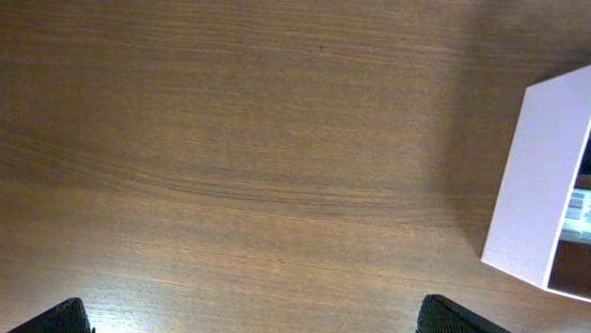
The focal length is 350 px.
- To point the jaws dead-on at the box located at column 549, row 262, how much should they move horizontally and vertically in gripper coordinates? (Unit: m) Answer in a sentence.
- It's 0.240 meters to the right and 0.103 meters down in the gripper's frame.
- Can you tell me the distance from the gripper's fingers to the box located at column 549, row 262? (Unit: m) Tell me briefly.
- 0.305 meters.
